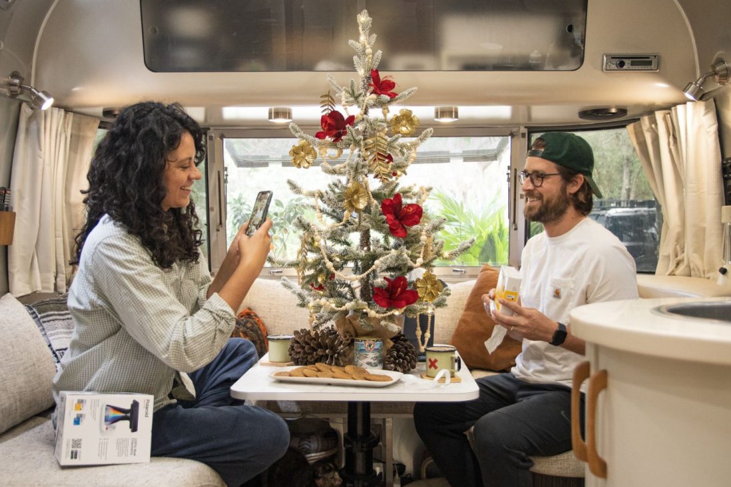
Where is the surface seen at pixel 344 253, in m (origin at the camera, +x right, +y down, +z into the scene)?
(-0.07, 0.03, 2.18)

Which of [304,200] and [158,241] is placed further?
[304,200]

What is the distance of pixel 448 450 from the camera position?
2.48 meters

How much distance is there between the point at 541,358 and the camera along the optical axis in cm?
240

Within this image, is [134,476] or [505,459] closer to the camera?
[134,476]

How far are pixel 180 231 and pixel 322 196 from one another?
0.47 metres

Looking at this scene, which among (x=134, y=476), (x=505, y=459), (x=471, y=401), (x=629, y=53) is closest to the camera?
(x=134, y=476)

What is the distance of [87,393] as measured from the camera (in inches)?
71.0

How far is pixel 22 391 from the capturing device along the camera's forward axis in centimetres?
232

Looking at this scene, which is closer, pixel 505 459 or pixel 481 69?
pixel 505 459

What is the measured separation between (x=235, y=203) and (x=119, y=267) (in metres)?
2.10

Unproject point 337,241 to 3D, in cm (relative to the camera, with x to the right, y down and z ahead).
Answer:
(-9, -1, 224)

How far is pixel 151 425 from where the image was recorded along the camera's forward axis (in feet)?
6.16

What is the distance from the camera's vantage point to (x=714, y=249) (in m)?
3.19

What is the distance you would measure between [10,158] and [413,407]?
2180mm

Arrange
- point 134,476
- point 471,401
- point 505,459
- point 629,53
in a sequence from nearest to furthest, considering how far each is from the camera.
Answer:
point 134,476 → point 505,459 → point 471,401 → point 629,53

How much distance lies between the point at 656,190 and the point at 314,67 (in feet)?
6.12

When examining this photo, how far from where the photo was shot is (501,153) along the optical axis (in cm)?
387

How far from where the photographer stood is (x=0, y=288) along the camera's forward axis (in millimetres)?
3084

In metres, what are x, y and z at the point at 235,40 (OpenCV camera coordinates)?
(-0.64, -1.01, 3.38)

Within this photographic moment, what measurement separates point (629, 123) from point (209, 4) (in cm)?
228

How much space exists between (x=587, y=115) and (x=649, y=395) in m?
2.73

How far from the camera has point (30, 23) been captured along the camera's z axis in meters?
3.18
